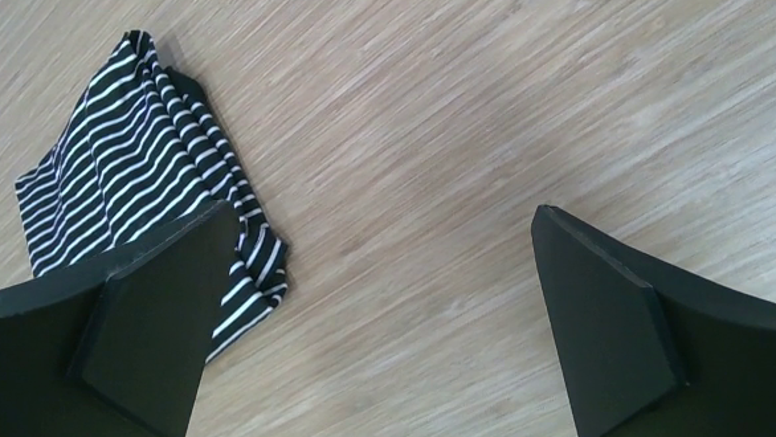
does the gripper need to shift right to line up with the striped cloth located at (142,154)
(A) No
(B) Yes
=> A
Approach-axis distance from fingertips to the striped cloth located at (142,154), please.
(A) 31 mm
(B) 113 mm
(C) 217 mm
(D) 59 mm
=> B
